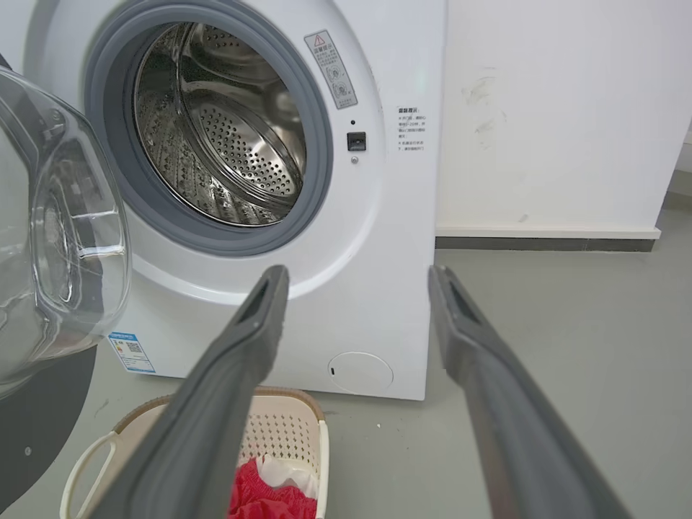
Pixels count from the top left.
Question: Please tell me the depth of the spot at column 259, row 23 as seen from the camera. Answer in inches.
Answer: ~14.9 in

Question: Please tell me the depth of the spot at column 238, row 210 as seen from the camera. Answer in inches.
Answer: ~30.4 in

Question: Please tell me the depth of the spot at column 442, row 35 as seen from the camera. Answer in inches.
Answer: ~13.3 in

Question: Please tell me the depth of the spot at column 386, row 281 as seen from the camera. Answer in inches.
Answer: ~20.0 in

